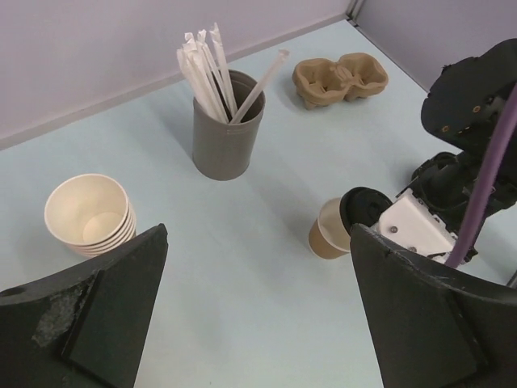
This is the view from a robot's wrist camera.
Say left or right: where is the cup at (329, 238) relative to the gripper in the picture?
right
Horizontal direction for moving the grey holder at (221, 145) to the black lid at (363, 205)? (left/right)
right
Which vertical direction in the frame gets the cup at (329, 238) over to the grey holder at (221, 145)?
up
In image coordinates, must the grey holder at (221, 145) move up or down to reach the black lid at (363, 205)?
down
Would a 40 cm advance along the gripper axis leave the fingertips short of the level of the grey holder at (221, 145)? Reply YES or NO.
NO
